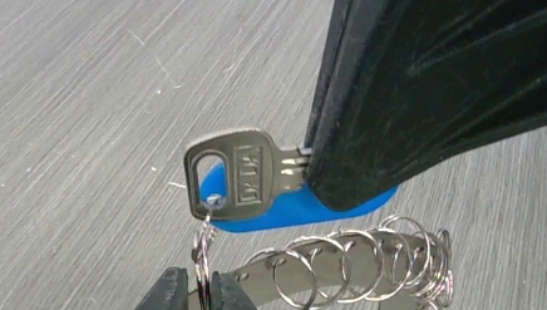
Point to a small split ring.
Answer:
(203, 254)

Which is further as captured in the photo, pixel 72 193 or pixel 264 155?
pixel 72 193

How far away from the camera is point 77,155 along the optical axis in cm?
39.4

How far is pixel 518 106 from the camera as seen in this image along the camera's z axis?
0.360ft

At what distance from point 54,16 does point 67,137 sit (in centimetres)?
16.8

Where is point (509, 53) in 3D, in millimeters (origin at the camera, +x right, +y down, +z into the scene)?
(40, -17, 101)

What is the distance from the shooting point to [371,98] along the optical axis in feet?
0.334

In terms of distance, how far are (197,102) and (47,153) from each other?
5.01 inches

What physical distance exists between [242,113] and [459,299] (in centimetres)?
21.2

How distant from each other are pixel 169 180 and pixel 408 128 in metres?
0.296

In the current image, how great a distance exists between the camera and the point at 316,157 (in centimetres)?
11.4

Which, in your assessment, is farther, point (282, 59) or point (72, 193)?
point (282, 59)

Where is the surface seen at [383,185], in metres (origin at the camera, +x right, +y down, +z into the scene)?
(0.023, 0.007, 0.119)

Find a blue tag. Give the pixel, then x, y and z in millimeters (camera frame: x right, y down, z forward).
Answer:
(302, 207), at (6, 12, 126)

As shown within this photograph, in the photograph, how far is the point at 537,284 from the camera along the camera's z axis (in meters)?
0.358

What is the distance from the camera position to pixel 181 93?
0.454 meters

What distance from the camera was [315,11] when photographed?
0.559 meters

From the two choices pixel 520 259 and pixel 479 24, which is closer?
pixel 479 24

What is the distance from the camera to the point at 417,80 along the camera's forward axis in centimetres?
10.1

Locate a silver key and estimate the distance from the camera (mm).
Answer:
(246, 170), 118 mm
